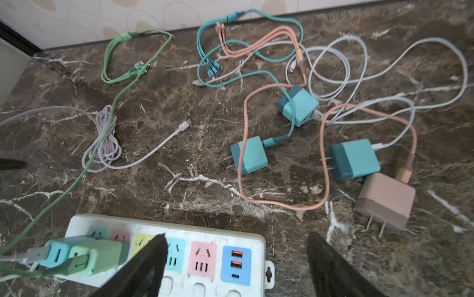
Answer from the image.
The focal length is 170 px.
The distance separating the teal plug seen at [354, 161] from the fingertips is 18.0 cm.
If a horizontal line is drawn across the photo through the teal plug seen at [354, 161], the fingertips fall below it.
